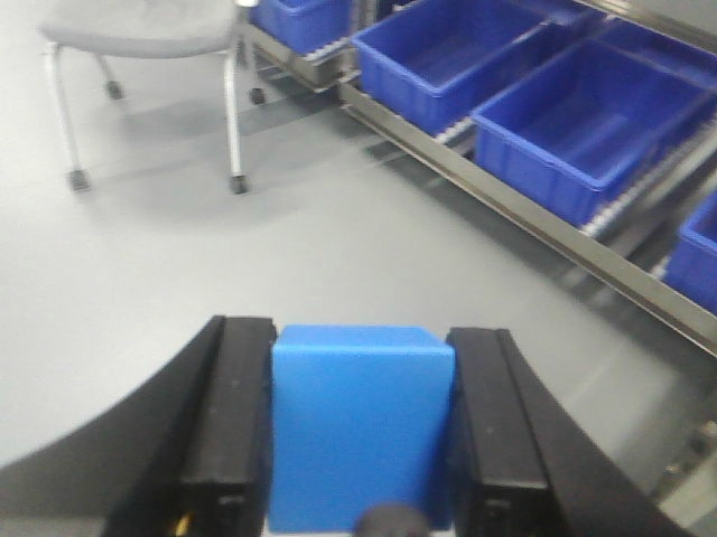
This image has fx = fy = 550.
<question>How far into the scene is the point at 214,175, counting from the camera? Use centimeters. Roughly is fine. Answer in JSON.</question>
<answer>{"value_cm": 173}</answer>
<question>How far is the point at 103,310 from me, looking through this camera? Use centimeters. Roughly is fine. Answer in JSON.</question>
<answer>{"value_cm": 133}</answer>
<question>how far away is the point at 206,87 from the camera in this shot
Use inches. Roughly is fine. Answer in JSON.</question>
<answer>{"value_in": 82}</answer>
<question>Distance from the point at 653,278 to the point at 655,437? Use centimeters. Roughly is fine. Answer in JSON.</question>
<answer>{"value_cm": 32}</answer>
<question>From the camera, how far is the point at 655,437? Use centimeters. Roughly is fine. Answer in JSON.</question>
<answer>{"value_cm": 110}</answer>
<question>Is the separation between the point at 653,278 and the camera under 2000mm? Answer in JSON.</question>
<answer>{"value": true}</answer>
